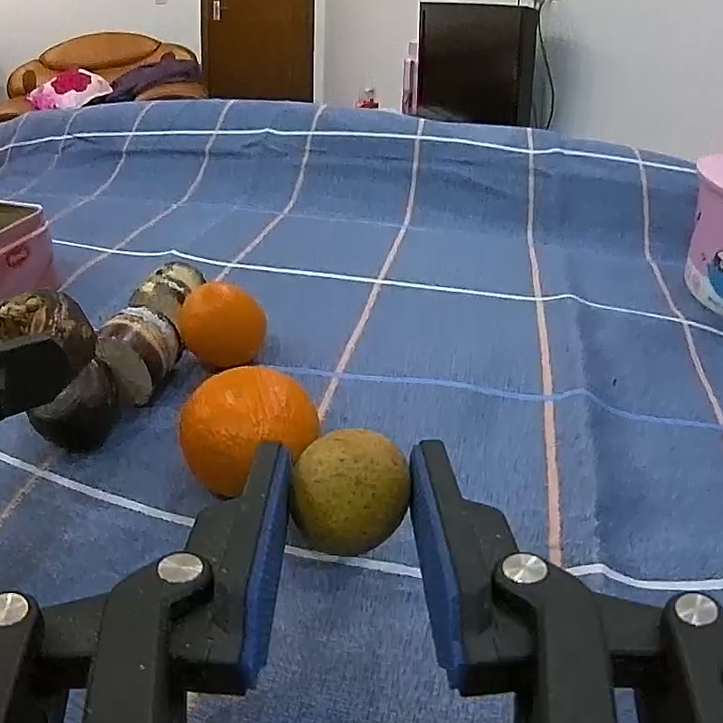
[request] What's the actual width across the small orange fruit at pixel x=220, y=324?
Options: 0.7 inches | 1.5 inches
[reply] 1.5 inches
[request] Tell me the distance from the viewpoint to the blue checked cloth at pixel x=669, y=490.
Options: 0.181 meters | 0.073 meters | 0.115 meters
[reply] 0.181 meters
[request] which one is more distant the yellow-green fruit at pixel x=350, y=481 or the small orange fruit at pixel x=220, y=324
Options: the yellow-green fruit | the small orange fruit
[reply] the small orange fruit
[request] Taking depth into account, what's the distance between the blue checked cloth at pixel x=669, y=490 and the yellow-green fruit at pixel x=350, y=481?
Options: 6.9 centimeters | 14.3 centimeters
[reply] 14.3 centimeters
